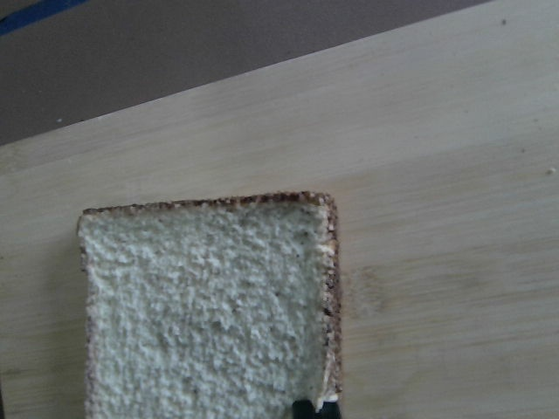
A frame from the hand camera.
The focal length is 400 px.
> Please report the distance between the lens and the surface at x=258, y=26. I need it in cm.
around 18.9 cm
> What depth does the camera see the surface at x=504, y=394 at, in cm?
around 14.6 cm
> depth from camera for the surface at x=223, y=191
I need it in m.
around 0.177 m
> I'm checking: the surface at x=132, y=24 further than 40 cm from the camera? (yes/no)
no
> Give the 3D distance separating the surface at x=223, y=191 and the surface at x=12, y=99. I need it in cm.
around 13.5 cm
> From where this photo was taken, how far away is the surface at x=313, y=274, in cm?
around 13.3 cm
